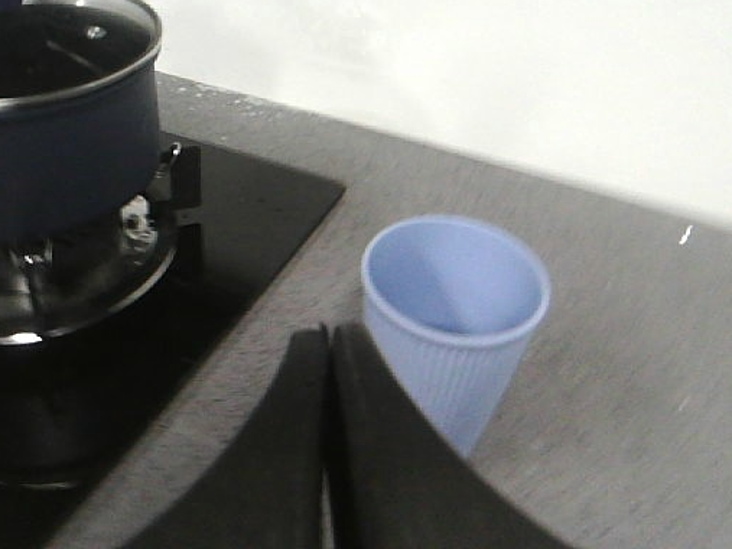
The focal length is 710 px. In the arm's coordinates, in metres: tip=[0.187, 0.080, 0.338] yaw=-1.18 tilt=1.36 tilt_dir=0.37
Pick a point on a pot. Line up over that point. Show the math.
Pot: pixel (7, 143)
Spot straight below the gripper: below the picture
Gap right in the picture ≈ -0.142 m
Gap up in the picture ≈ 0.204 m
Picture right, in the arm's axes = (cos(yaw), sin(yaw)) = (cos(-1.18), sin(-1.18)) = (0.381, -0.925)
Picture up, in the arm's axes = (-sin(yaw), cos(yaw)) = (0.925, 0.381)
Move = gap right × picture right + gap up × picture up = -0.142 × (0.381, -0.925) + 0.204 × (0.925, 0.381) = (0.135, 0.209) m
New position = tip + move = (0.187, 0.080) + (0.135, 0.209) = (0.322, 0.289) m
Length of the move = √(0.135² + 0.209²) = 0.249 m
Lined up before moving (within 0.02 m)? 0.249 ≥ 0.02, so no
